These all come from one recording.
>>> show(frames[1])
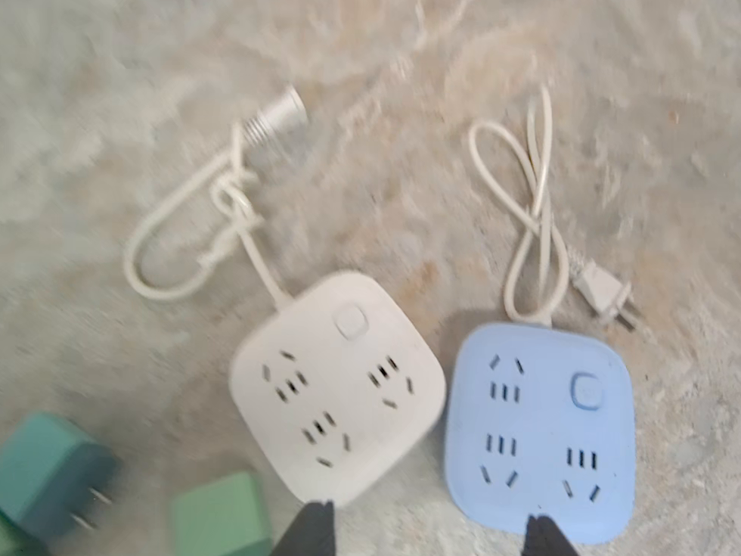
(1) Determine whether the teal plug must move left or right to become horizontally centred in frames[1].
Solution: right
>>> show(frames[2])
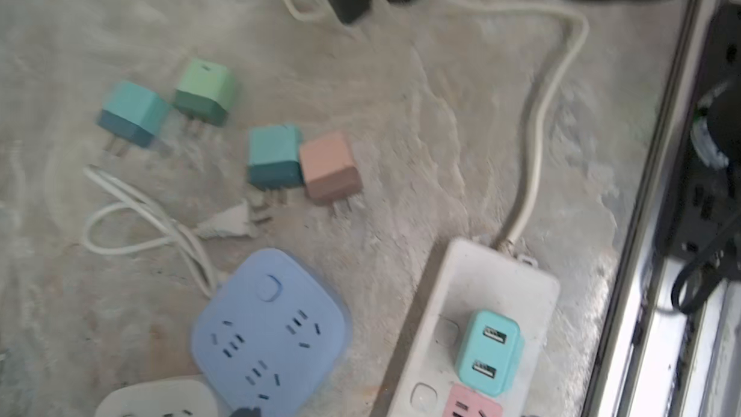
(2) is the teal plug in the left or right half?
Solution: right
